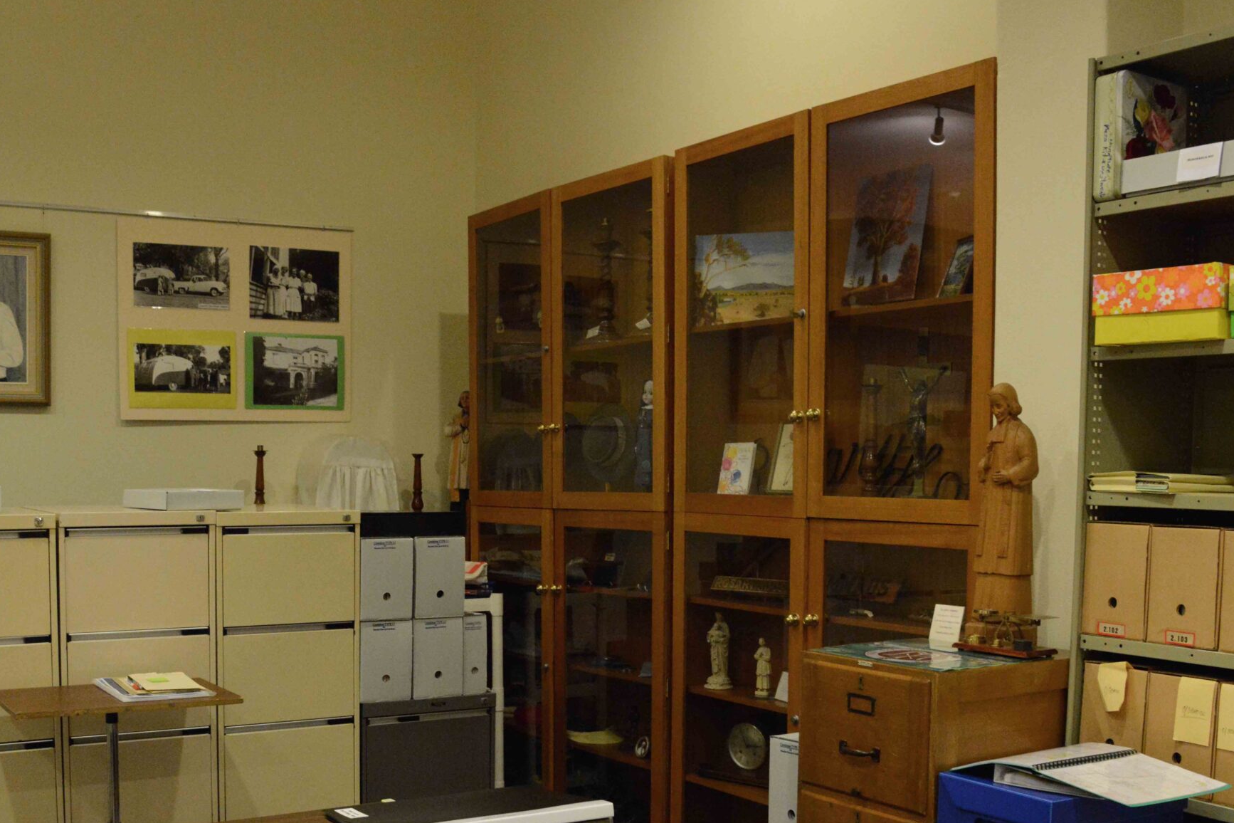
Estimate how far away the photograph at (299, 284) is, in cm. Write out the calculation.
Endpoints: (249, 283), (339, 283)
Actual size ≈ 31.7 cm
Size in pixels = 339 − 249 = 90 px
Focal length ≈ 1420 px
Distance = focal length × actual size ÷ size in pixels = 1420 × 31.7 ÷ 90 = 500.2 cm
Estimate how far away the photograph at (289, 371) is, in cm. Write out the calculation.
Endpoints: (246, 371), (344, 371)
Actual size ≈ 35.9 cm
Size in pixels = 344 − 246 = 98 px
Distance = focal length × actual size ÷ size in pixels = 1420 × 35.9 ÷ 98 = 520.2 cm
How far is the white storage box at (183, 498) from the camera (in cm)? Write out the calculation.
Endpoints: (122, 498), (245, 498)
Actual size ≈ 39.2 cm
Size in pixels = 245 − 122 = 123 px
Distance = focal length × actual size ÷ size in pixels = 1420 × 39.2 ÷ 123 = 452.6 cm
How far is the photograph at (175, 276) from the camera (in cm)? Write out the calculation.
Endpoints: (132, 273), (229, 277)
Actual size ≈ 34.2 cm
Size in pixels = √((229 − 132)² + (277 − 273)²) = 97 px
Distance = focal length × actual size ÷ size in pixels = 1420 × 34.2 ÷ 97 = 500.7 cm
